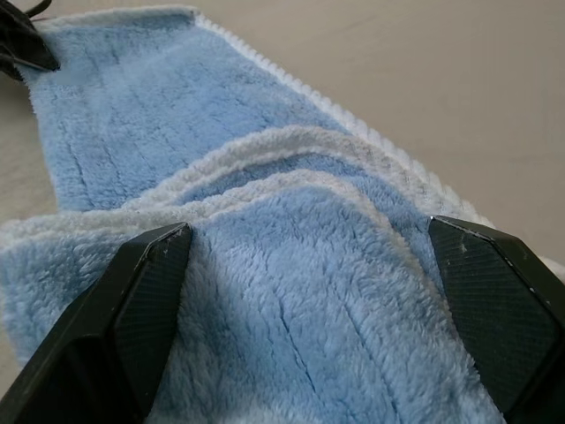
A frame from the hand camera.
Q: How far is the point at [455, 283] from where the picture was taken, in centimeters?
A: Approximately 8.2 centimeters.
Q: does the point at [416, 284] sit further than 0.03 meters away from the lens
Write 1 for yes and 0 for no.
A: 1
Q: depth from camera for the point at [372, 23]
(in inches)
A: Its depth is about 8.3 inches.
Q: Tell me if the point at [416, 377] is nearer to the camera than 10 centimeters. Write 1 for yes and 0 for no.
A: 1
